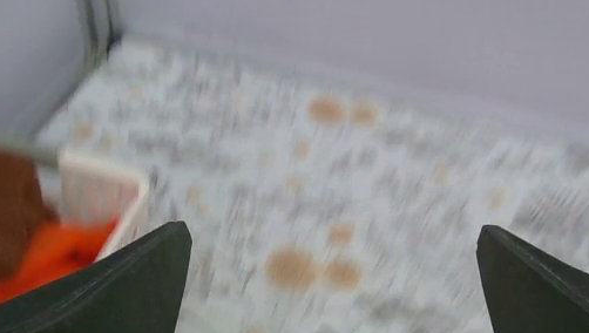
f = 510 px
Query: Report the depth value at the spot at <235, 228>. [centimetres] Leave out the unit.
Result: 42
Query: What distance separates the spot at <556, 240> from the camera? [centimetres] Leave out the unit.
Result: 45
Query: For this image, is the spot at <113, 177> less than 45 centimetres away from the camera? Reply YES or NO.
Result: YES
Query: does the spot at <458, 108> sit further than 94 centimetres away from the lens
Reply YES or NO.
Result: NO
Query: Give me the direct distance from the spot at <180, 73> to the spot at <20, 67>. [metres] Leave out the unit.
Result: 0.15
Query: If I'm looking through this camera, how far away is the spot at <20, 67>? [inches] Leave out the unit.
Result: 20
